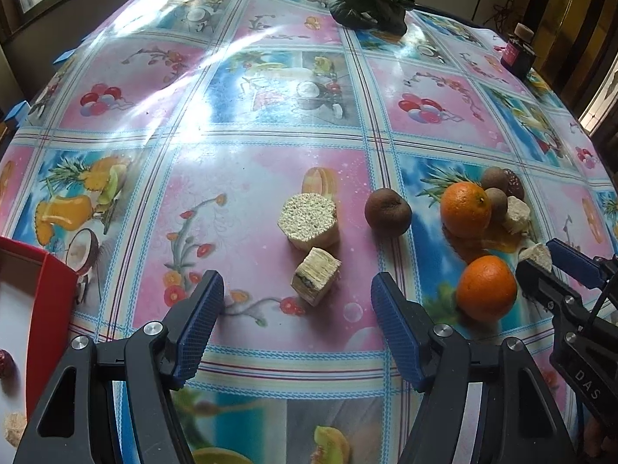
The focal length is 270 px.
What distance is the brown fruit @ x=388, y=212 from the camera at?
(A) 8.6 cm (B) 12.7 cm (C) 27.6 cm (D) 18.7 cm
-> (B)
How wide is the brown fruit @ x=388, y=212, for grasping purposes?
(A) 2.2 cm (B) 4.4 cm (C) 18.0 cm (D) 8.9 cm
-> (A)
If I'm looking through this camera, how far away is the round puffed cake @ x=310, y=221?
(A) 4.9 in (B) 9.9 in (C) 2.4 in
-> (A)
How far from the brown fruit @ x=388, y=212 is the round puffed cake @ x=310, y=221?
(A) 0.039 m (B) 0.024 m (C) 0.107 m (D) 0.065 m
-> (A)
